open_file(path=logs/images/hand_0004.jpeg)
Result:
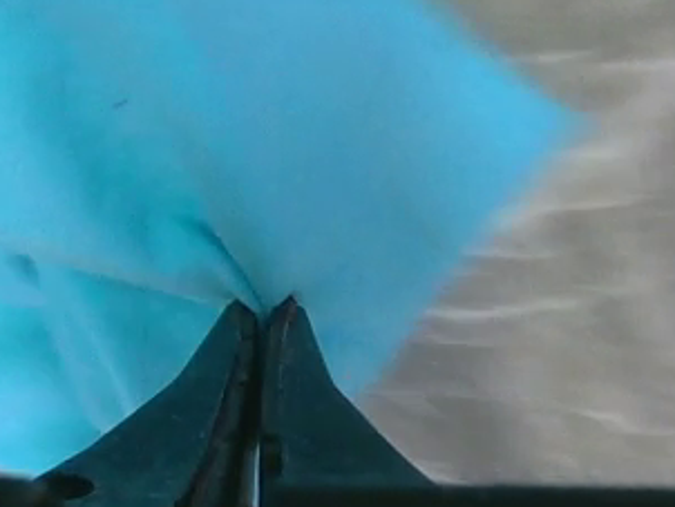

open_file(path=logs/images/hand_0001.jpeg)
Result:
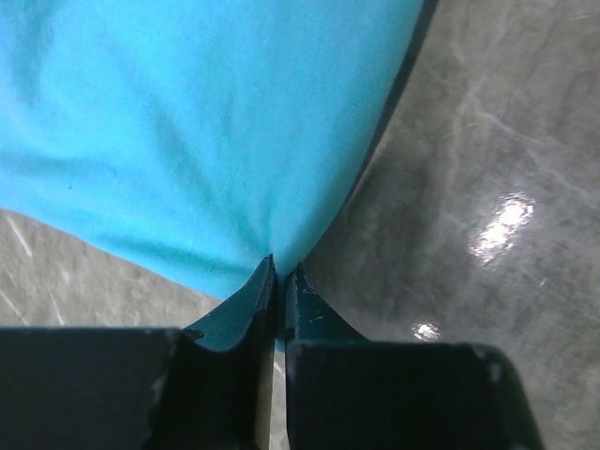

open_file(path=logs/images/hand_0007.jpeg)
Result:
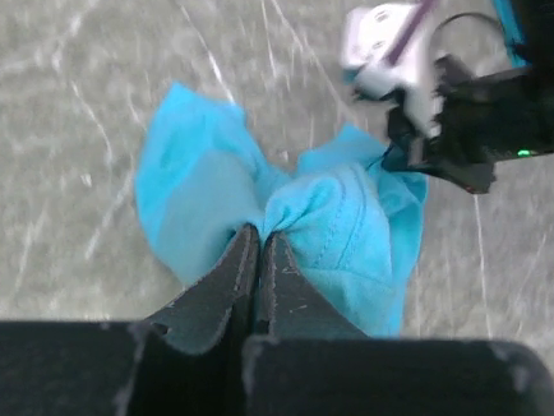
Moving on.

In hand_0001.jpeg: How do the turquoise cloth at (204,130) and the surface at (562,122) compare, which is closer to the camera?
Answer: The surface at (562,122)
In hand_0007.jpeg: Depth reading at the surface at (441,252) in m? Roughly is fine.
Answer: Around 0.49 m
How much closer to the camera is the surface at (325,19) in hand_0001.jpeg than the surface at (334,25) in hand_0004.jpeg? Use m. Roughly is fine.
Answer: 0.05 m
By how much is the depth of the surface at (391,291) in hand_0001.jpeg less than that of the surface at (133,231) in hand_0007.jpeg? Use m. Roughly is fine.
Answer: 0.27 m
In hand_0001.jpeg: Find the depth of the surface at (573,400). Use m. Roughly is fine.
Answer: Around 0.13 m
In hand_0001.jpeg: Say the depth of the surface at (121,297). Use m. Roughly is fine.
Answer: Around 0.19 m
